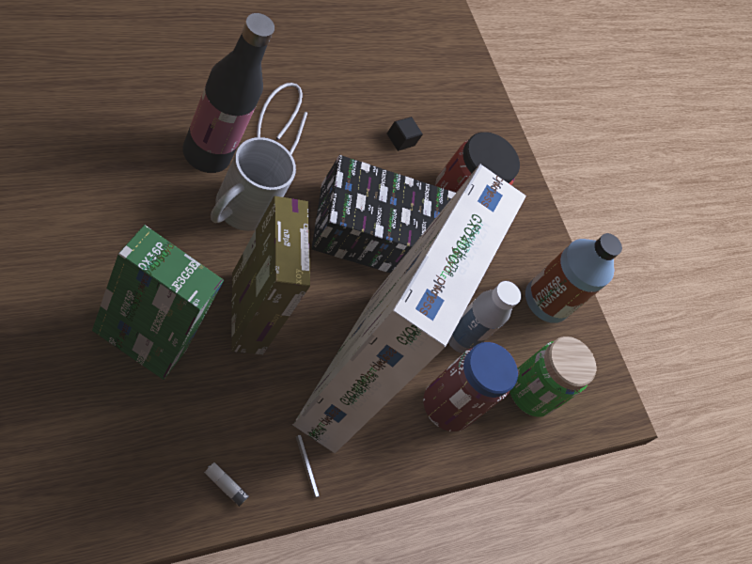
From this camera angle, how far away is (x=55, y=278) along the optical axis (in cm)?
106.7

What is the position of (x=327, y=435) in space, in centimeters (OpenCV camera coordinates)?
(-5.2, 16.4, 107.2)

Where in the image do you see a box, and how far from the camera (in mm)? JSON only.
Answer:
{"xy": [271, 275], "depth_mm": 988}

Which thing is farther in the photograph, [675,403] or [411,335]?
[675,403]

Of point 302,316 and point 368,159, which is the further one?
point 368,159

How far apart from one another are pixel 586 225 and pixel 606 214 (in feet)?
0.267

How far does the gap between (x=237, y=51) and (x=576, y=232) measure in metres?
1.558

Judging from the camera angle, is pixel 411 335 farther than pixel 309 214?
No

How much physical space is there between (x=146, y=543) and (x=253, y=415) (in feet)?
0.581

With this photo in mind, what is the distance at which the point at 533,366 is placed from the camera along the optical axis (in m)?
1.169

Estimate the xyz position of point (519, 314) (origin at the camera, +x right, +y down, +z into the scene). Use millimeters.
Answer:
(183, 41, 1282)

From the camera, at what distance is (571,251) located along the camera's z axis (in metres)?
1.219

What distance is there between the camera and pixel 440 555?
6.331ft

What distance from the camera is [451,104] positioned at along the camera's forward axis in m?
1.414

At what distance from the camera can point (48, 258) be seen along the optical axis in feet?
3.528

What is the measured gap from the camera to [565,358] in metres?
1.149

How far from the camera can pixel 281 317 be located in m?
1.039

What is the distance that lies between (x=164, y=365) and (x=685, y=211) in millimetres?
1947
